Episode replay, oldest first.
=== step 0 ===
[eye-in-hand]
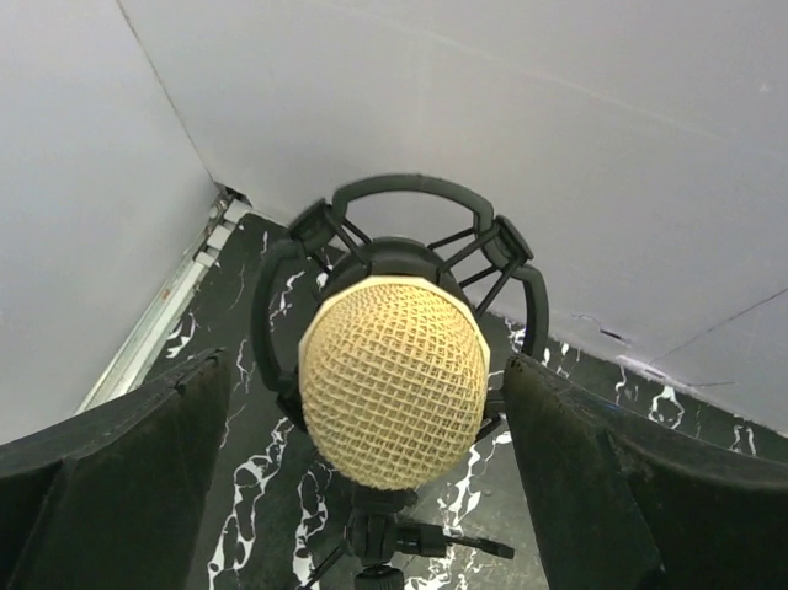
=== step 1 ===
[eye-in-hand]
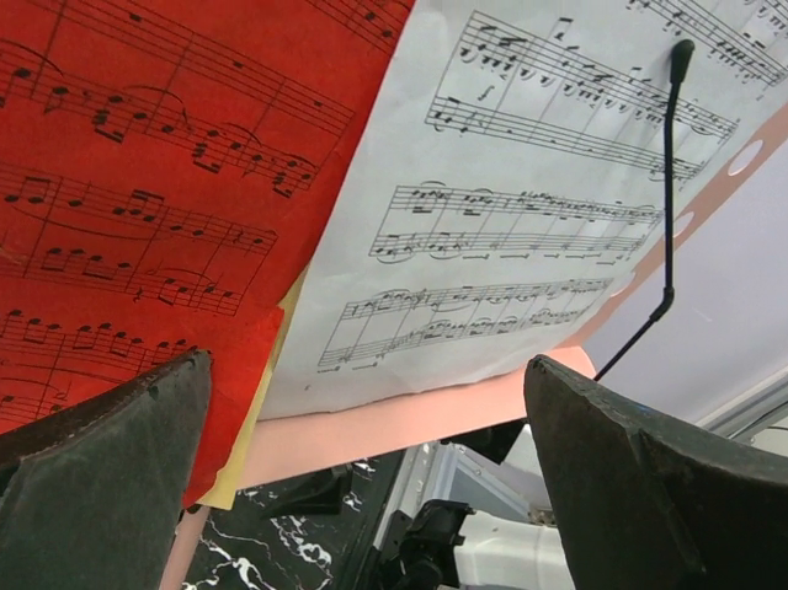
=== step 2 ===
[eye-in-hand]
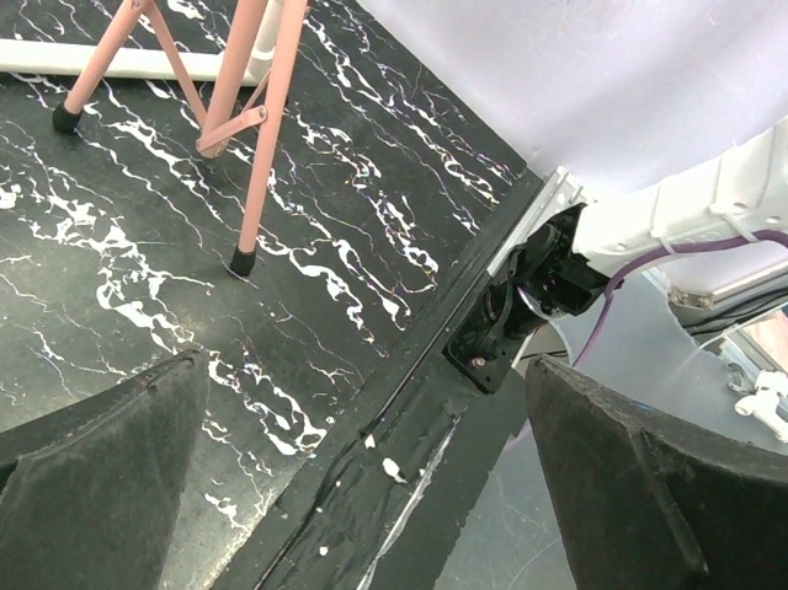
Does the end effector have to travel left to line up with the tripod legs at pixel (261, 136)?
Yes
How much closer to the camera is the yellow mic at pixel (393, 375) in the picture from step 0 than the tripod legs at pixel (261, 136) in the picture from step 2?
26.4 cm
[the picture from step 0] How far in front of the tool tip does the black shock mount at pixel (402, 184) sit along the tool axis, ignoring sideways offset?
6.1 cm
